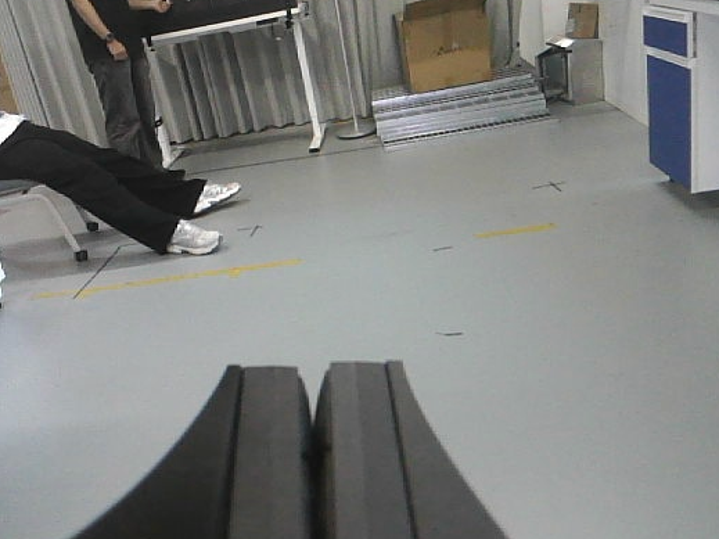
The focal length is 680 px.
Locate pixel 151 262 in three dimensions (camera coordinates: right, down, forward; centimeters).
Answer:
(-87.4, -2.8, 283.7)

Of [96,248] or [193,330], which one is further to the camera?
[96,248]

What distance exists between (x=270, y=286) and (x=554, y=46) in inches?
103.55

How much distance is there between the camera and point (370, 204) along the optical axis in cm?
307.9

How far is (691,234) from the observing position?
229.5 centimetres

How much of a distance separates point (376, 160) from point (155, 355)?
78.06 inches

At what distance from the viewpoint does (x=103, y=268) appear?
9.396 feet

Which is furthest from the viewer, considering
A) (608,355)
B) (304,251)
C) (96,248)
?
(96,248)

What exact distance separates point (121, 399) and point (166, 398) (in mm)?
139

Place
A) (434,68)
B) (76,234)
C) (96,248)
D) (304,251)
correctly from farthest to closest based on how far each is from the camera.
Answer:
(434,68) → (76,234) → (96,248) → (304,251)

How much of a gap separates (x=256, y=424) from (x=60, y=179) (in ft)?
9.723

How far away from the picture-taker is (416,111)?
4.007 metres

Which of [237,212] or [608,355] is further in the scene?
[237,212]

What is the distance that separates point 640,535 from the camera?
1253 mm

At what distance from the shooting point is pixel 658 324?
1.842 meters

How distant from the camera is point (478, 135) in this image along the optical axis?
3865 mm

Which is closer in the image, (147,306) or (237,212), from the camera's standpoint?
(147,306)

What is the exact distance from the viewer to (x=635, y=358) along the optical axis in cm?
172.6

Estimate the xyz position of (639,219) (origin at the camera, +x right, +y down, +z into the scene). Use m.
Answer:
(0.966, -0.176, 2.464)

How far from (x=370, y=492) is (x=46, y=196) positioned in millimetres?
3086

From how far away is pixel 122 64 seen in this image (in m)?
3.456

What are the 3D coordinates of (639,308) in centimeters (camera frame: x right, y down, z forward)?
(75.1, 10.2, 192.9)

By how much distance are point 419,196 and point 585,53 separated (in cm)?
165.7
